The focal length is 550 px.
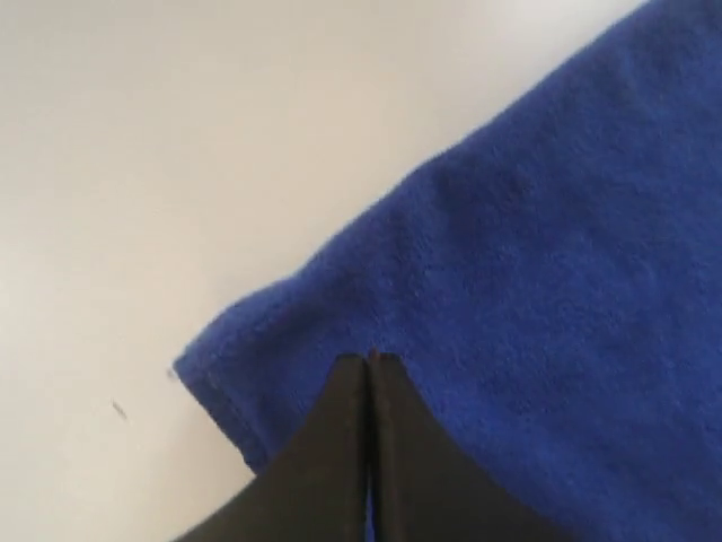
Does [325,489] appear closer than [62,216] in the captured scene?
Yes

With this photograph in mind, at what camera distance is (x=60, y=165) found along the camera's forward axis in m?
0.208

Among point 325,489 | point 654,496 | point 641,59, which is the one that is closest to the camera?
point 325,489

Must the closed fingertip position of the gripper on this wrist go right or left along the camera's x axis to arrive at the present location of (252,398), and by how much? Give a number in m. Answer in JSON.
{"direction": "left", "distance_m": 0.034}

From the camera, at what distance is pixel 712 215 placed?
0.186 meters

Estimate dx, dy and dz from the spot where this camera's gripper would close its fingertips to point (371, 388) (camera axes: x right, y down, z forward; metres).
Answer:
(0.001, -0.006, -0.021)

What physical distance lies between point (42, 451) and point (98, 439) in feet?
0.060

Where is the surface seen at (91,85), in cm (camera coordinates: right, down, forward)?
(-10.3, -6.2, 21.7)

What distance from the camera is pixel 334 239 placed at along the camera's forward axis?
0.184 metres

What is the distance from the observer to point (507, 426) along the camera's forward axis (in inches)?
6.64

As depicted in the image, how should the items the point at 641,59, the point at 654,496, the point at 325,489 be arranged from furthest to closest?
the point at 641,59 > the point at 654,496 > the point at 325,489

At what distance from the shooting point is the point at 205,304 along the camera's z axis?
0.634 feet

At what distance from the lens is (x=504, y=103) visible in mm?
210

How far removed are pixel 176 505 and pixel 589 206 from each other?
16.5 centimetres

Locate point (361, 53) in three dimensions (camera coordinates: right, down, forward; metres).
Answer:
(0.001, -0.075, 0.218)

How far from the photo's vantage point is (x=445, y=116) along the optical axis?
0.209m

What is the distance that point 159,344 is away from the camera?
0.190 m

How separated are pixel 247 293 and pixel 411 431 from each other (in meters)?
0.118

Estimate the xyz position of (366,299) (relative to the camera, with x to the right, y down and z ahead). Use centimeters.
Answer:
(0.2, 1.7, 17.8)

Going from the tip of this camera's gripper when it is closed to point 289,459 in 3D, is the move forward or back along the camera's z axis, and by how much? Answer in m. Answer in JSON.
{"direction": "back", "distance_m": 0.042}

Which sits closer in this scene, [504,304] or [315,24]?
[504,304]

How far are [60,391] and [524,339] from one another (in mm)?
153

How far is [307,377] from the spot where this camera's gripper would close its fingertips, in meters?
0.056

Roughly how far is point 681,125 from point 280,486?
0.188 meters

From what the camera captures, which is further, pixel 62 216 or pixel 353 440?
pixel 62 216

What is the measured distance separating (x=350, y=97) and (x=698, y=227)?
0.129 m

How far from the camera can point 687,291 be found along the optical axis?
0.181m
